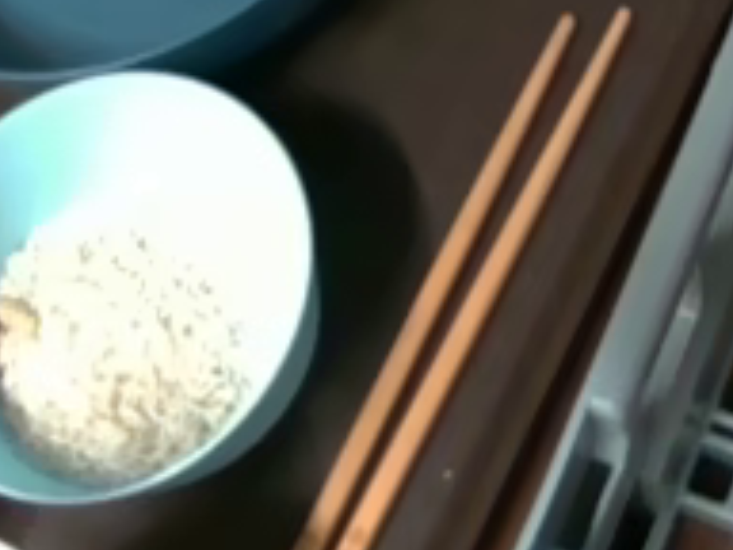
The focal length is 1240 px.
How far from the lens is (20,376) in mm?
352

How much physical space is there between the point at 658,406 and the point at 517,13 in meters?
0.16

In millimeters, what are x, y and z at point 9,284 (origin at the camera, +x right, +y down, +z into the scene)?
(-104, 3, 364)

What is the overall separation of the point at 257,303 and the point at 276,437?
0.04 metres

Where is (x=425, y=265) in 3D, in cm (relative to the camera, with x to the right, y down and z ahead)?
(1.7, -0.3, 35.4)

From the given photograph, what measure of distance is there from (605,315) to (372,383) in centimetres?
6.7

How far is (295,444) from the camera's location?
0.34m

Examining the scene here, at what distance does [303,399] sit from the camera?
1.141 feet

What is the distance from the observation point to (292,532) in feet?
1.10

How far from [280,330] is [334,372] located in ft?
0.07

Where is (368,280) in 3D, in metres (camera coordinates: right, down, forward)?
(0.001, 0.002, 0.356)

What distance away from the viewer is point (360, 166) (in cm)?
37.0

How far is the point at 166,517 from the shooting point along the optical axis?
34.6cm

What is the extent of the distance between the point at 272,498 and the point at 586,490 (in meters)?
0.12

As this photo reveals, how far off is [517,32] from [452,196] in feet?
0.18

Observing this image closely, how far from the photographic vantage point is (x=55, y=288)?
0.36 metres

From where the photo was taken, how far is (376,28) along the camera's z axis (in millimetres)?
386

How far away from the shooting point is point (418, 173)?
1.195ft
